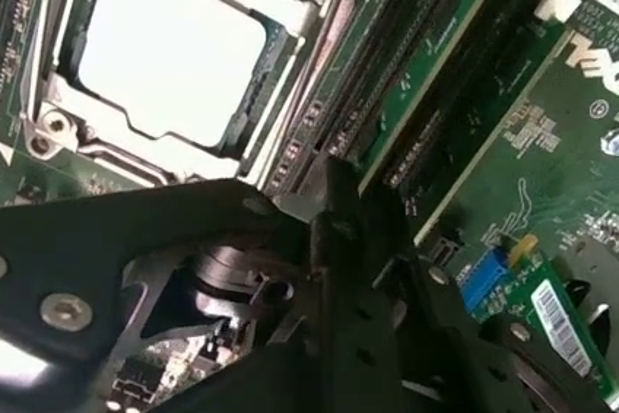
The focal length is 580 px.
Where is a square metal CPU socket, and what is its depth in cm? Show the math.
Location: (203, 15)
Opposite edges: (45, 9), (326, 61)
Apparent size = sqrt((326 - 45)^2 + (61 - 9)^2) = 286 px
Actual size ≈ 7.7 cm
Distance = focal length * actual size / apparent size = 580 * 7.7 / 286 = 15.6 cm
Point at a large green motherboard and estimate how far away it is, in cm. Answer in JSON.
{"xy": [580, 129], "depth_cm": 16.2}
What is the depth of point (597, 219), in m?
0.176
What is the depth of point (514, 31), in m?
0.145
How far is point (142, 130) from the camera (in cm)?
16.6
